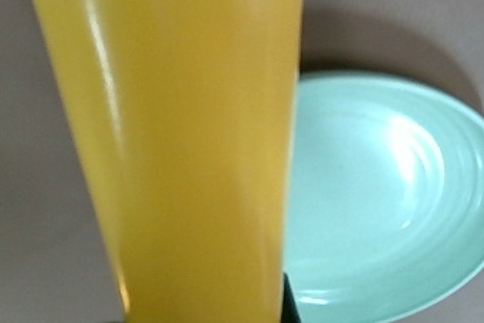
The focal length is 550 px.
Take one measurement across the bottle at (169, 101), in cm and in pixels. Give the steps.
True size: about 3.7 cm
Endpoints: (63, 101), (293, 101)
Size in pixels = 293 - 63 = 230 px
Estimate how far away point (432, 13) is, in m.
0.244
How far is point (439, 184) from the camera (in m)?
0.298
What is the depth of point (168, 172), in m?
0.085
